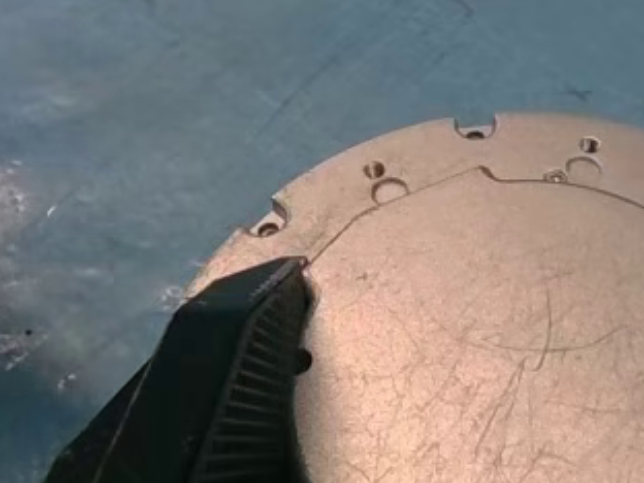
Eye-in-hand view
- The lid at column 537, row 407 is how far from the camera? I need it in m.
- Looks like 0.088 metres.
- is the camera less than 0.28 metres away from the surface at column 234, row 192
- Yes.
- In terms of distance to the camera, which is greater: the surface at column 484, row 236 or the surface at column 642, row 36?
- I think the surface at column 642, row 36.
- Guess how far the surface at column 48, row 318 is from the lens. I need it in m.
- Roughly 0.161 metres from the viewpoint.
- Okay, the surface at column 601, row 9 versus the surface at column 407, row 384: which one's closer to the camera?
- Pretty sure it's the surface at column 407, row 384.
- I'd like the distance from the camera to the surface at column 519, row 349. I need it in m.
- Around 0.092 metres.
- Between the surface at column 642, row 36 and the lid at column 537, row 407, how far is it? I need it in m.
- It's about 0.122 metres.
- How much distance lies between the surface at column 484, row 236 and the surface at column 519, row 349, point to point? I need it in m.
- Roughly 0.016 metres in a straight line.
